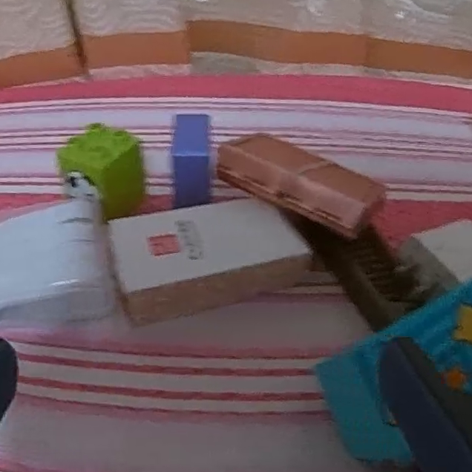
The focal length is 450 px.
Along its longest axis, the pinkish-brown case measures 0.074 meters.
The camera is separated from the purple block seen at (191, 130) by 0.227 meters.
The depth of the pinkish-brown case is 0.197 meters.
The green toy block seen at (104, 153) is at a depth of 0.211 meters.
